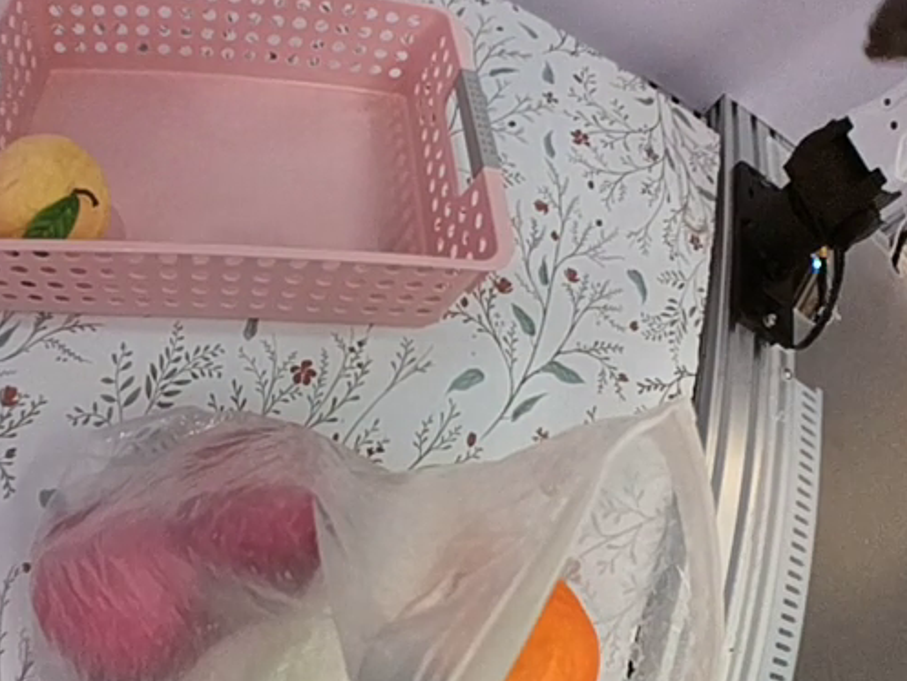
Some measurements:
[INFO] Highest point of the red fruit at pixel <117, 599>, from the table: 84 millimetres
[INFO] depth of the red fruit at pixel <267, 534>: 206 millimetres
